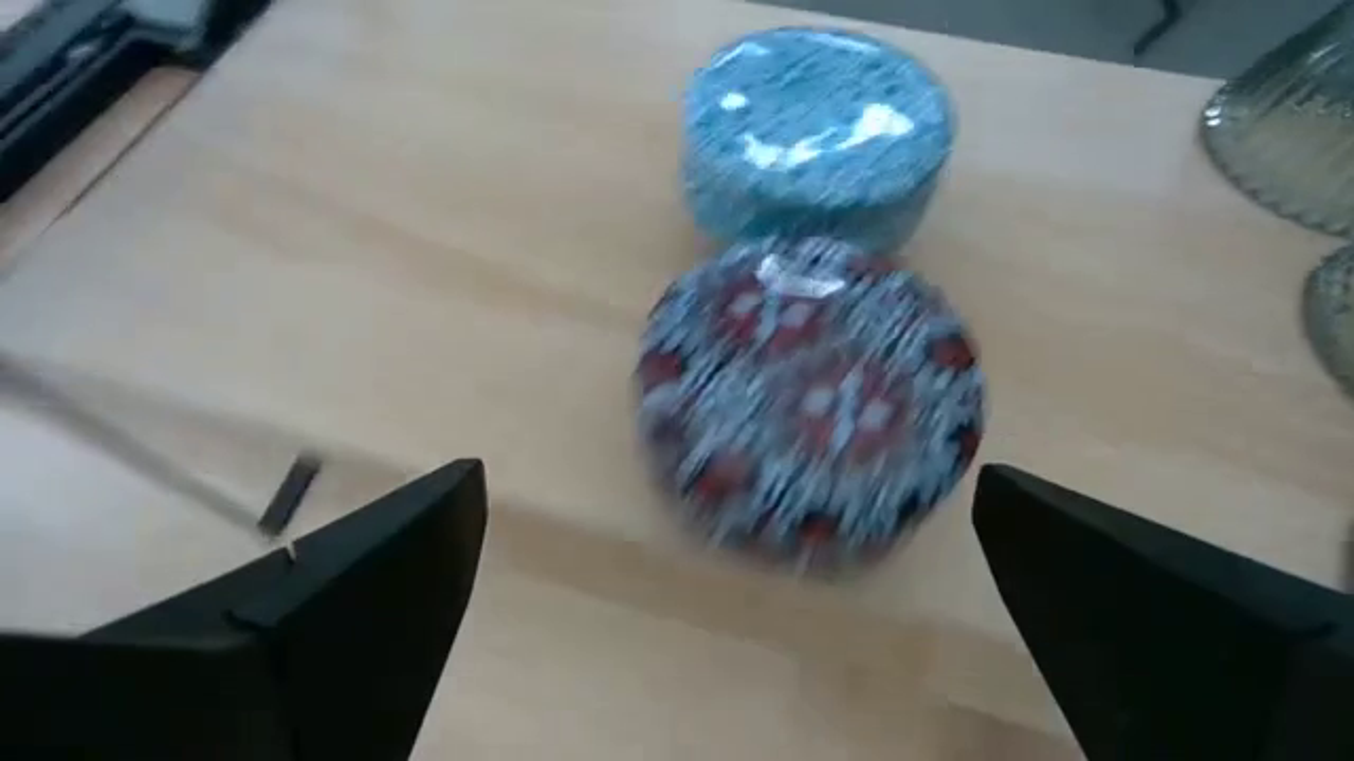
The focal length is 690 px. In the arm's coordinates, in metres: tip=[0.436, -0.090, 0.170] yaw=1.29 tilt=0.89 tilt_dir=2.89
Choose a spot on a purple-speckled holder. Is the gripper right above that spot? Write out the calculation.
Purple-speckled holder: at (811, 398)
Spot straight below the gripper: (731, 556)
Error right in the picture ≈ 0.013 m
Error up in the picture ≈ 0.018 m
Picture right, in the arm's axes = (cos(yaw), sin(yaw)) = (cos(1.29), sin(1.29)) = (0.277, 0.961)
Picture up, in the arm's axes = (-sin(yaw), cos(yaw)) = (-0.961, 0.277)
Move = error right × picture right + error up × picture up = 0.013 × (0.277, 0.961) + 0.018 × (-0.961, 0.277) = (-0.014, 0.017) m
New position = tip + move = (0.436, -0.090) + (-0.014, 0.017) = (0.422, -0.073) m
Length of the move = √((-0.014)² + 0.017²) = 0.022 m
Lined up (within 0.02 m)? 0.022 ≥ 0.02, so no
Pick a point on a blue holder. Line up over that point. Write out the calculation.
Blue holder: at (817, 130)
Spot straight below the gripper: (731, 556)
Error right in the picture ≈ 0.020 m
Error up in the picture ≈ 0.082 m
Picture right, in the arm's axes = (cos(yaw), sin(yaw)) = (cos(1.29), sin(1.29)) = (0.277, 0.961)
Picture up, in the arm's axes = (-sin(yaw), cos(yaw)) = (-0.961, 0.277)
Move = error right × picture right + error up × picture up = 0.020 × (0.277, 0.961) + 0.082 × (-0.961, 0.277) = (-0.073, 0.042) m
New position = tip + move = (0.436, -0.090) + (-0.073, 0.042) = (0.363, -0.048) m
Length of the move = √((-0.073)² + 0.042²) = 0.084 m
Lined up before the move (within 0.02 m)? 0.084 ≥ 0.02, so no
